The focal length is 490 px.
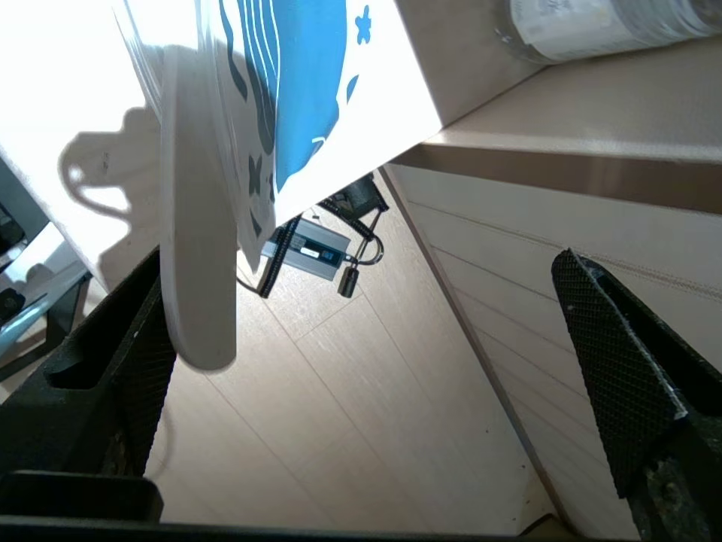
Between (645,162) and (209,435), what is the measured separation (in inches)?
46.16

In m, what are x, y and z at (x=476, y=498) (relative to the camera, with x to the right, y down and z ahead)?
(0.367, 0.729, 1.572)

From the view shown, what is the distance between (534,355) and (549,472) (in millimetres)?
711

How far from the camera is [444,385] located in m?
1.380

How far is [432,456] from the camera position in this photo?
1.441 meters

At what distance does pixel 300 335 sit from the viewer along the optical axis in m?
1.166

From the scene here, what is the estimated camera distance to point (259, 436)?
120.3 centimetres

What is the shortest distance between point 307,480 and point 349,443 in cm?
14.8

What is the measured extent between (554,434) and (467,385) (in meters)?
0.264

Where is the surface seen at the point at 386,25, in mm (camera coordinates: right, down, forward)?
(13, -129, 256)

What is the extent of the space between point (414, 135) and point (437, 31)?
0.185ft

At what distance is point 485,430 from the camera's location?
4.917ft

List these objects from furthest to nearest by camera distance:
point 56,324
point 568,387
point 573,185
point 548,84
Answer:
point 568,387 > point 56,324 > point 548,84 > point 573,185

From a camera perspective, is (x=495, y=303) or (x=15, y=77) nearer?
(x=15, y=77)

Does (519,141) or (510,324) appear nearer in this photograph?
(519,141)

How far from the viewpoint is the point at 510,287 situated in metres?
0.915

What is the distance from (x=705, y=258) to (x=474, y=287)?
60.1 cm

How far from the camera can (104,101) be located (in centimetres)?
21.5

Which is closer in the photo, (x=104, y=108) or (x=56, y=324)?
(x=104, y=108)

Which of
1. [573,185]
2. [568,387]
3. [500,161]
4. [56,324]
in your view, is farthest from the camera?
[568,387]

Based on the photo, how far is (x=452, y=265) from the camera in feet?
3.630

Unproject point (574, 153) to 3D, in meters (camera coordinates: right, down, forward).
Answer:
(0.077, -0.043, 0.180)

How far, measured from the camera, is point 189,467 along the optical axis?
1.150 metres
